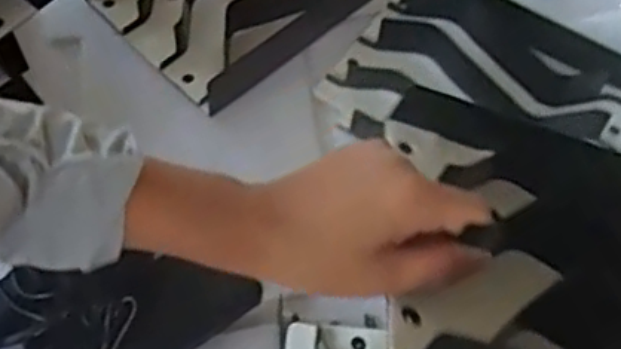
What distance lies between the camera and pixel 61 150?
1.226 ft

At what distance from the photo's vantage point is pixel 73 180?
0.365 meters

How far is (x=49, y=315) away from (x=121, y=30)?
304 millimetres

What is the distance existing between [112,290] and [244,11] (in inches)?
11.63

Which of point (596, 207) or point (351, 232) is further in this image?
point (596, 207)

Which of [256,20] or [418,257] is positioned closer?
[418,257]

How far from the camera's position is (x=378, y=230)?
401 millimetres

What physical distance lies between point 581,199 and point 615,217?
0.072 ft

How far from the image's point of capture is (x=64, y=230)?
38.0cm

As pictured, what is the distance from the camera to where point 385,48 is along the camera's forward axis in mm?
803

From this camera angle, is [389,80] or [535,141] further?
[389,80]

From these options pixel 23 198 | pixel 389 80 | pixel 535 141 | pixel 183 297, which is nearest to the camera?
pixel 23 198

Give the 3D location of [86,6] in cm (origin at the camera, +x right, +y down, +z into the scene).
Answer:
(-21.2, -15.9, 81.8)

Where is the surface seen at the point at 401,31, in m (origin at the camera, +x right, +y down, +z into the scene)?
(0.085, -0.133, 0.804)

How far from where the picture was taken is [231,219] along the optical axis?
15.80 inches

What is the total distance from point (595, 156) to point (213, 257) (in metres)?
0.236

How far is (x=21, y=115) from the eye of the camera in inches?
14.87

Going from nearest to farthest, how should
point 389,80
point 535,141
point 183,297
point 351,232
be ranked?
point 351,232
point 535,141
point 183,297
point 389,80

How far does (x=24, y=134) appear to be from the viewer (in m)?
0.369

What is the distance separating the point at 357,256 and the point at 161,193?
3.73 inches

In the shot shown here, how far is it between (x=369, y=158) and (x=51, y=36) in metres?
0.499

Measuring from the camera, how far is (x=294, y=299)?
697 millimetres

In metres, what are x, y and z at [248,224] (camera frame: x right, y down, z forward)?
(-0.028, 0.023, 0.401)
